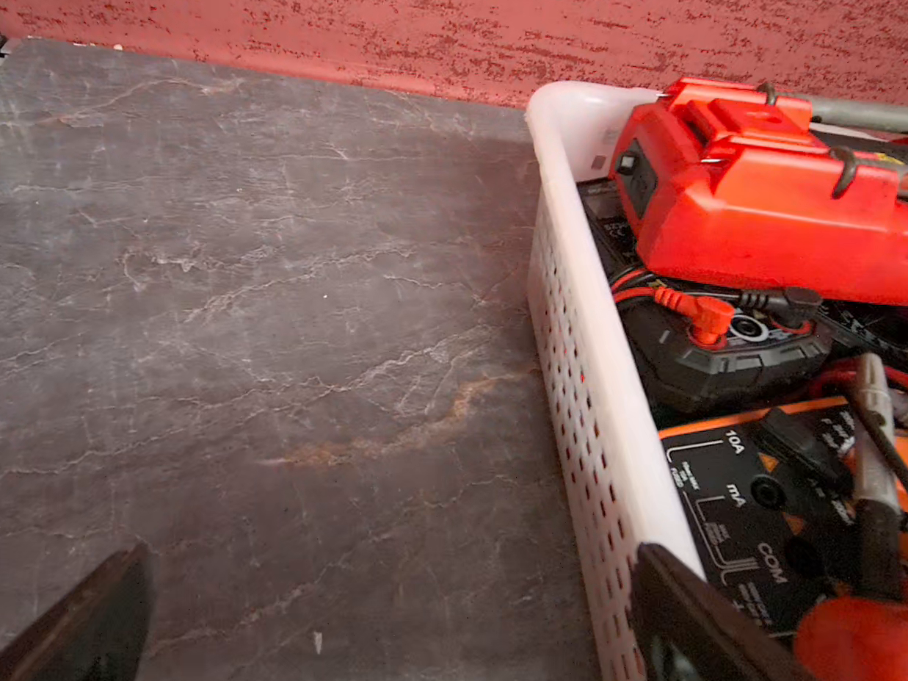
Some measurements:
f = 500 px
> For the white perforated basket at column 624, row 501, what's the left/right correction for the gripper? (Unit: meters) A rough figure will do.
Right 0.06 m
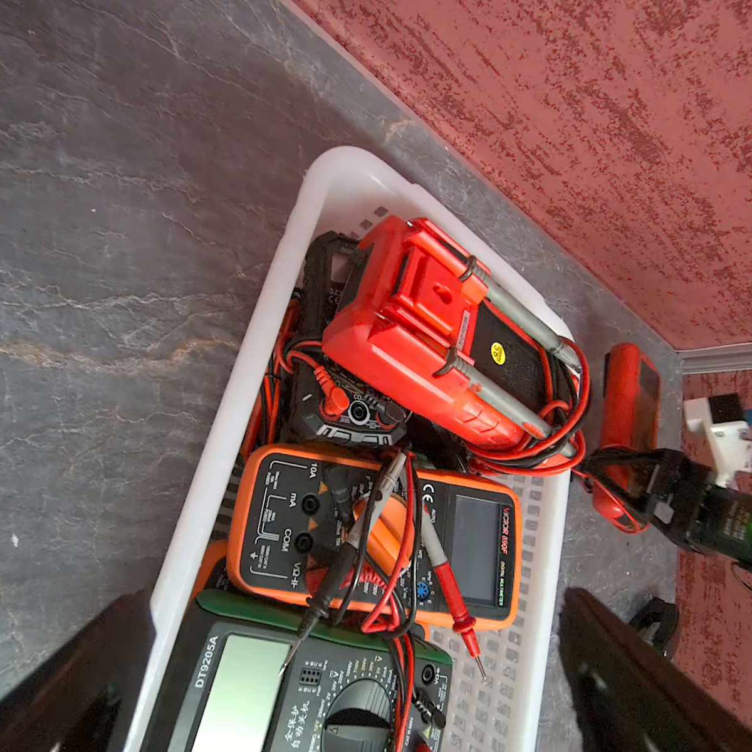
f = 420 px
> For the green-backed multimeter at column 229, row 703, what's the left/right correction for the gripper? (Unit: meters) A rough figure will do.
Left 0.06 m
